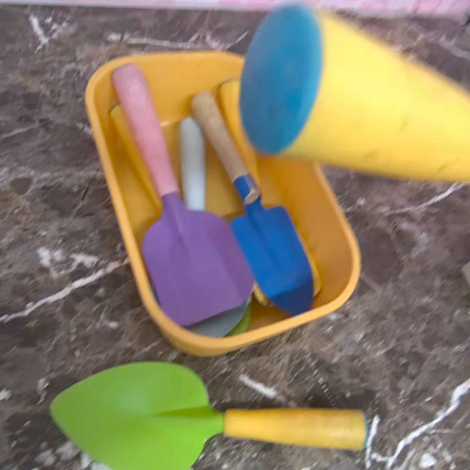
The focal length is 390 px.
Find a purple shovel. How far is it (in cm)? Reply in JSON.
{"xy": [201, 275], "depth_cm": 29.1}
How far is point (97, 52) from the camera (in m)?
0.397
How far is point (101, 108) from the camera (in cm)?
30.2
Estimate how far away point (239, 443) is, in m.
0.282
